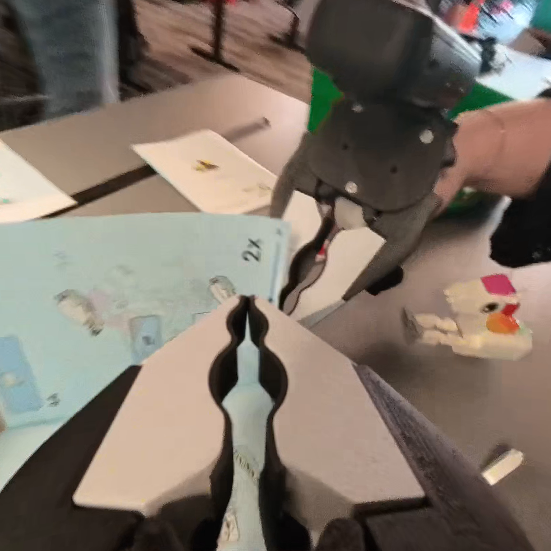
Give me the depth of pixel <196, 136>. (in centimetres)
53 centimetres.

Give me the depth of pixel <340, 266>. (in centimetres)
22 centimetres.

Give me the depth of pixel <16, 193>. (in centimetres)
37 centimetres.

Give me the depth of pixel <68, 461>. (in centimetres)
6 centimetres.

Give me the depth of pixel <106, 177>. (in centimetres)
42 centimetres.

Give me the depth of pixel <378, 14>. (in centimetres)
13 centimetres.

